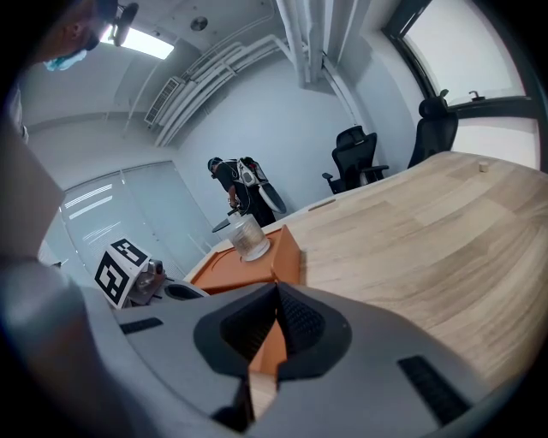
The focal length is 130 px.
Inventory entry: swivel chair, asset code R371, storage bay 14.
**Question:** What distance is point x=318, y=193 from the camera at? Report lengths in metres. Return JSON.
**Answer:** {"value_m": 1.98}

**Question:** Which lies at a shorter distance from the camera: point x=312, y=257 or point x=183, y=168? Return JSON.
**Answer:** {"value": "point x=312, y=257"}

**Question:** Which is closer to where the photo was taken from, the orange box at x=288, y=256 or point x=363, y=169? Return JSON.
**Answer:** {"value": "orange box at x=288, y=256"}

**Question:** Tell me how far into the scene point x=325, y=164 sits, measured from the camera. Report lengths in metres. Return JSON.
**Answer:** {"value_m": 1.78}

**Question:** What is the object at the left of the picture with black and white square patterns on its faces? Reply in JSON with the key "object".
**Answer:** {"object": "white cube with black fiducial markers"}

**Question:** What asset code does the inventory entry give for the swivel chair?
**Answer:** Asset code R371

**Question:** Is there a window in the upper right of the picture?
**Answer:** Yes, there is a window with a dark frame in the upper right.

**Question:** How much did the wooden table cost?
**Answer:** The photo doesn't show what the table cost.

